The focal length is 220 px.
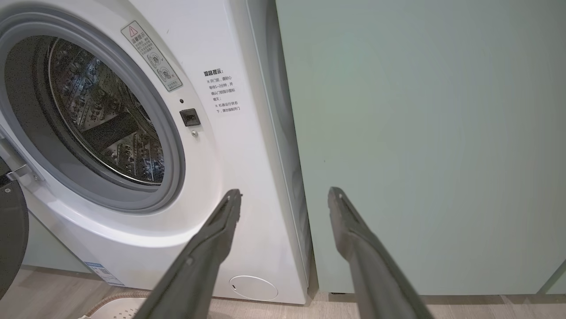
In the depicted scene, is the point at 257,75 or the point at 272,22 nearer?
the point at 272,22

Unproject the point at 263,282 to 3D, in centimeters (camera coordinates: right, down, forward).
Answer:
(-4.0, 25.7, 46.3)

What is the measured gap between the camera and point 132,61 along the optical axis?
25.9 cm

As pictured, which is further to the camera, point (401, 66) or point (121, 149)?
point (121, 149)

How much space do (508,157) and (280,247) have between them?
34.3 cm

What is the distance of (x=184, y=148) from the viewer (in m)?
0.32

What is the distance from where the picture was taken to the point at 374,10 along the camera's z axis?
18.8 cm

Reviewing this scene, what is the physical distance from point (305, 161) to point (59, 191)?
0.53 metres

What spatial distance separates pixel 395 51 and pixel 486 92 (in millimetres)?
104

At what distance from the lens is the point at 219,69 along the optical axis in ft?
0.75

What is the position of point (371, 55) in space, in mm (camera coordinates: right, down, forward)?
(87, -103, 207)

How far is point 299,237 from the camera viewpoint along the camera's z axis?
0.39 meters

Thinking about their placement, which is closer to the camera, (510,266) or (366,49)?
(366,49)

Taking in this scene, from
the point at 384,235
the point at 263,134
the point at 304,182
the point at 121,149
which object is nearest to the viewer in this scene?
the point at 263,134

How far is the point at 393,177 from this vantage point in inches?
10.95

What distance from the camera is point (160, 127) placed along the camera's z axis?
0.990 feet

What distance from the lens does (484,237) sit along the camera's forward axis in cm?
31.4

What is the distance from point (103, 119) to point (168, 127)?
1.422 ft

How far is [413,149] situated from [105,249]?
670 mm

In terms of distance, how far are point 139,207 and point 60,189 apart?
7.35 inches

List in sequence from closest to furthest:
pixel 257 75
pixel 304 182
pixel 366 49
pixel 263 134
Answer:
pixel 366 49 < pixel 257 75 < pixel 263 134 < pixel 304 182

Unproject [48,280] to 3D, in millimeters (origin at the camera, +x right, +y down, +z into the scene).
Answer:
(-864, 436, 750)

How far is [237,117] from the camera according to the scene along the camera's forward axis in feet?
0.84
